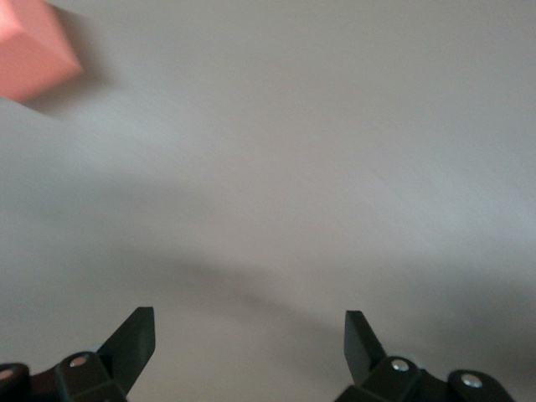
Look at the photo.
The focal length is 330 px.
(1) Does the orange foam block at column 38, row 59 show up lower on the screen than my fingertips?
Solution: No.
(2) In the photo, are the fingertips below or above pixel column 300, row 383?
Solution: Above.
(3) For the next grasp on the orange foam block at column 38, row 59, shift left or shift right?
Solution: Left.
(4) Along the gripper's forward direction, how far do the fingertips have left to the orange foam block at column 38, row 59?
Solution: 3.1 in.
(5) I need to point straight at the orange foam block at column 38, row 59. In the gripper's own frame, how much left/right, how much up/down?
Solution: Left 6.1 in / up 6.3 in.
